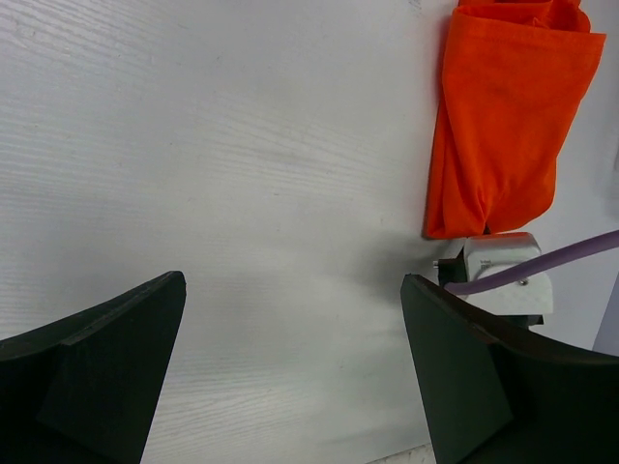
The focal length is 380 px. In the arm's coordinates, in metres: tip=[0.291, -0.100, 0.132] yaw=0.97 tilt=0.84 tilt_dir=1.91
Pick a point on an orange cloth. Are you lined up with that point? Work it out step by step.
Orange cloth: at (520, 60)
Spot straight below the gripper: (198, 227)
Error right in the picture ~ 0.249 m
Error up in the picture ~ 0.120 m
Picture right, in the arm's axes = (cos(yaw), sin(yaw)) = (cos(0.97), sin(0.97)) = (0.565, 0.825)
Picture up, in the arm's axes = (-sin(yaw), cos(yaw)) = (-0.825, 0.565)
Move = error right * picture right + error up * picture up = 0.249 * (0.565, 0.825) + 0.120 * (-0.825, 0.565) = (0.042, 0.273) m
Goal = tip + move = (0.291, -0.100) + (0.042, 0.273) = (0.333, 0.173) m
Length of the move = sqrt(0.042**2 + 0.273**2) = 0.276 m
Lined up (within 0.02 m)? 0.276 >= 0.02, so no
